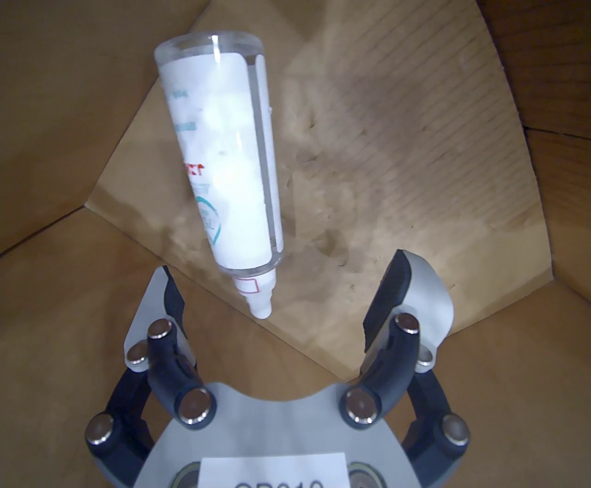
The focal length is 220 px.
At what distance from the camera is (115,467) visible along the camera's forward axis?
0.200 ft

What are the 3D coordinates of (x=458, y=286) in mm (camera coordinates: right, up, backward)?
(151, -30, -187)

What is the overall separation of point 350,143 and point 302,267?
0.10m

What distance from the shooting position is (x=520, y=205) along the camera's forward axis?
0.15m

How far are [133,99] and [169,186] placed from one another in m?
0.05

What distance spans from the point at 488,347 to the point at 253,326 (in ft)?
0.70

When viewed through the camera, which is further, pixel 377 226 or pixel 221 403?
pixel 377 226

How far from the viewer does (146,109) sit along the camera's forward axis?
4.85 inches

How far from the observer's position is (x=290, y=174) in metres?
0.14

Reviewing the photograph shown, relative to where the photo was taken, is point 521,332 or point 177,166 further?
point 521,332

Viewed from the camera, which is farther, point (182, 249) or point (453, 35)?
point (182, 249)

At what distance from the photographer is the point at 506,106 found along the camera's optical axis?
0.377 feet

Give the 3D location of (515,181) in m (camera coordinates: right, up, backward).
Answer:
(0.158, 0.049, -0.138)

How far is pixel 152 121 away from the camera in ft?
0.41

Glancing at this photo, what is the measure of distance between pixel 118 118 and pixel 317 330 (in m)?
0.22

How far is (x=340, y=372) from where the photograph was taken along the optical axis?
9.88 inches

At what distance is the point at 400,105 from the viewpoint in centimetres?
11.6
